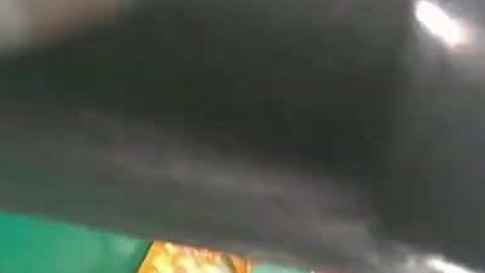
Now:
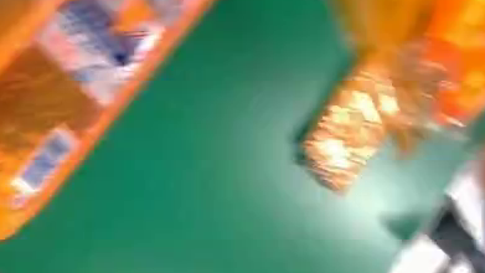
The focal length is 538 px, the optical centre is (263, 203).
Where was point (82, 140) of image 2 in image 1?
out of view
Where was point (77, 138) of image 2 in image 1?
out of view
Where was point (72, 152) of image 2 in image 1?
out of view
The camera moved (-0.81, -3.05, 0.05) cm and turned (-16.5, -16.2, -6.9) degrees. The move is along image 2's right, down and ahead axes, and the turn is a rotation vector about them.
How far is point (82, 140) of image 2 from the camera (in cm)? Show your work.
Same point in image 1: out of view, so can't triangulate
Depth by eye ≈ 24.9 cm
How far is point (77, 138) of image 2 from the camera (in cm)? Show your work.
Same point in image 1: out of view, so can't triangulate
Depth by eye ≈ 24.6 cm
